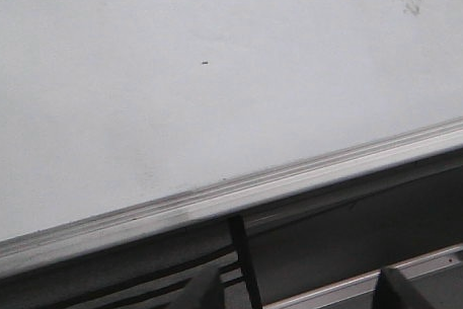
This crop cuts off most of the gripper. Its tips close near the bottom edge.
hmm, the whiteboard at (149,69)... left of my hand or right? left
What's the approach distance from the fingertips to the whiteboard at (149,69), in centimetres? Leave out the unit. 15.0
